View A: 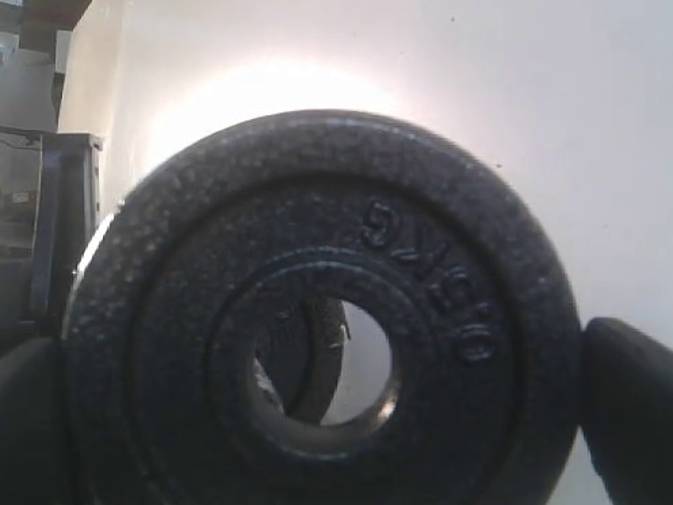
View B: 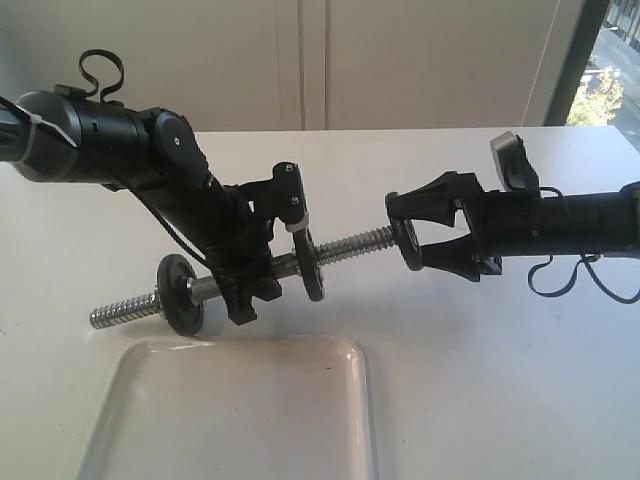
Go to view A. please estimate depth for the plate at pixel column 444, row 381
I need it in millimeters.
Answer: 101
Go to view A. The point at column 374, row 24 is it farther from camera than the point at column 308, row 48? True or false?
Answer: false
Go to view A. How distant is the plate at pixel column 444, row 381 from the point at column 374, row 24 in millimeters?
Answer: 241
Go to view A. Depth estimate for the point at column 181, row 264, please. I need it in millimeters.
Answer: 97
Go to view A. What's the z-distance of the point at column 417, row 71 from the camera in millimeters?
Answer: 268
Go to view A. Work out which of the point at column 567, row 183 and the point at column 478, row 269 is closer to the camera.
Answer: point at column 478, row 269
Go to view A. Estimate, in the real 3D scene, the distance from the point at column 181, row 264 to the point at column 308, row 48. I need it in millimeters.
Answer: 300
